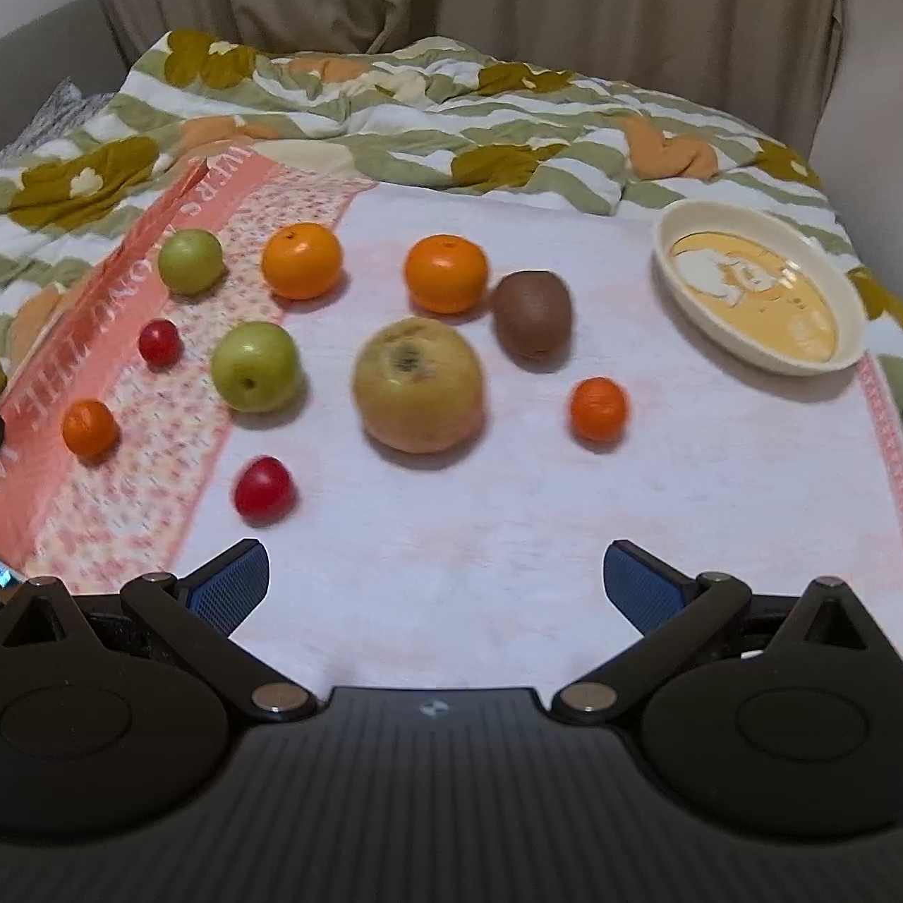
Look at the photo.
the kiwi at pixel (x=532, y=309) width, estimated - 4.9 cm.
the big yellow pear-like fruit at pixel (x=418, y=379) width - 6.5 cm.
